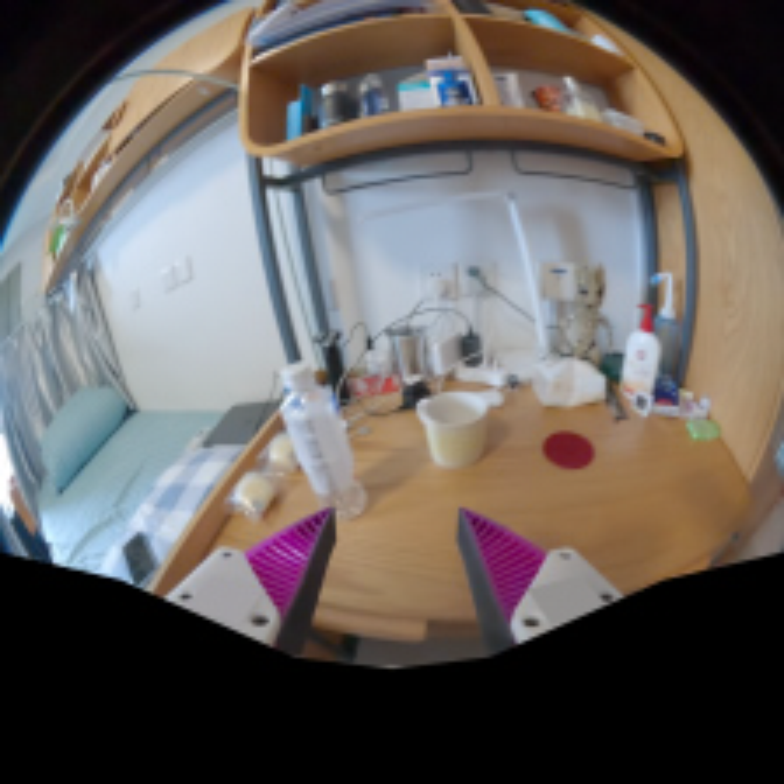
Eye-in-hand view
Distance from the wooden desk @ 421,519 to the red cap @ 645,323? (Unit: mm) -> 584 millimeters
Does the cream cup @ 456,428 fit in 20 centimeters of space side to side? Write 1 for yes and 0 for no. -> 1
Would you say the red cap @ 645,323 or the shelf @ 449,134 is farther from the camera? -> The red cap
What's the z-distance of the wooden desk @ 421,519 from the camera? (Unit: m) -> 0.387 meters
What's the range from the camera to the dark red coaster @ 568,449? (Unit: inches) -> 17.5 inches
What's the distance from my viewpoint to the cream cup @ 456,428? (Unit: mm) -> 432 millimeters
